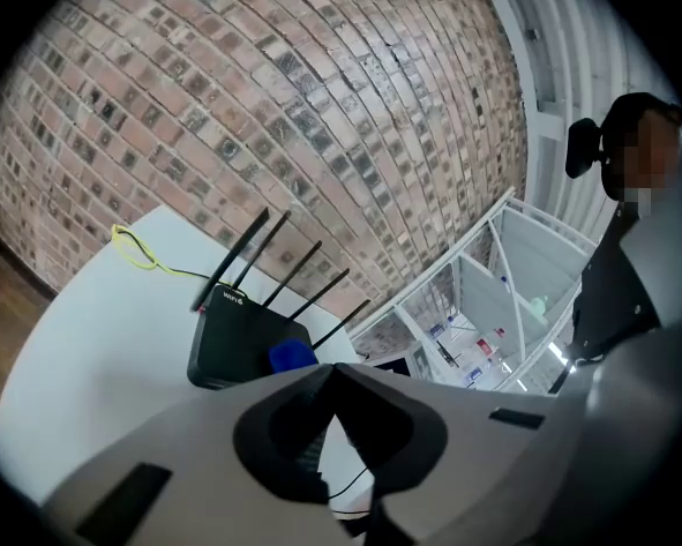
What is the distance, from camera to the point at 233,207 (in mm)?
396

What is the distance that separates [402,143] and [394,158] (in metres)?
0.06

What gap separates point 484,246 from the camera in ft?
3.45

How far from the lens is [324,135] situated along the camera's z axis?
380 mm

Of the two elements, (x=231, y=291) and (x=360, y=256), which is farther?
(x=360, y=256)

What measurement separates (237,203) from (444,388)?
0.51 meters

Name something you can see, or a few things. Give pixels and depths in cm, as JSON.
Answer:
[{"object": "router", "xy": [232, 339], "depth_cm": 22.6}, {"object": "cloth", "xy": [291, 356], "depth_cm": 26.3}]

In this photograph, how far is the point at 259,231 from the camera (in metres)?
0.46

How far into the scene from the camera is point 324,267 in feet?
2.05

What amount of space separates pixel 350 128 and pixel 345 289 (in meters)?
0.57

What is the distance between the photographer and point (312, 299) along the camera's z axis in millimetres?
419

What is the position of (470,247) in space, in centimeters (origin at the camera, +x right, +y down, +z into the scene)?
(82.3, -16.1, 96.8)

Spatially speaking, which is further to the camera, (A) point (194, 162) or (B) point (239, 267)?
(B) point (239, 267)

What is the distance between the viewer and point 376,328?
1056 mm

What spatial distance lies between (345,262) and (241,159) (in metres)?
0.47

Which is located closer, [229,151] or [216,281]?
[216,281]

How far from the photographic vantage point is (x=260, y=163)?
36.3 cm

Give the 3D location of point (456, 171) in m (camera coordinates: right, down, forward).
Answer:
(0.482, -0.420, 0.593)
